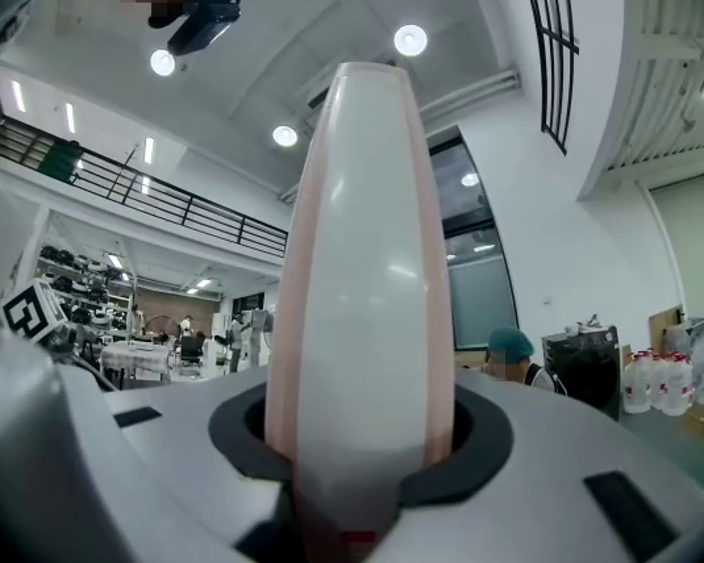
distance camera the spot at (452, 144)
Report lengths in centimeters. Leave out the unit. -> 310
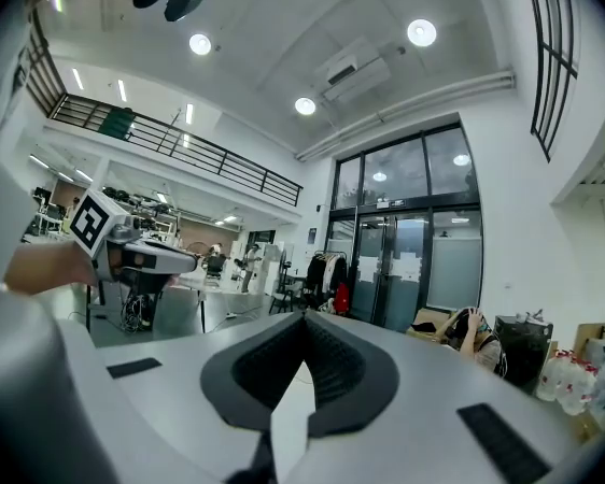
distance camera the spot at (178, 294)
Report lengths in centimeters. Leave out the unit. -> 305
